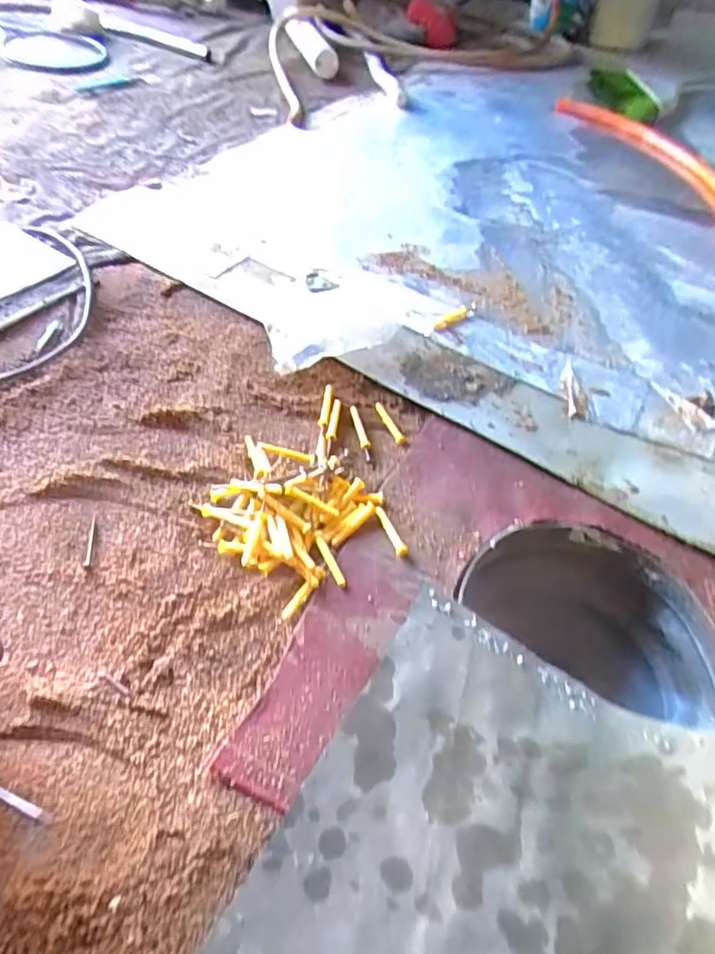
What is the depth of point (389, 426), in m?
0.645
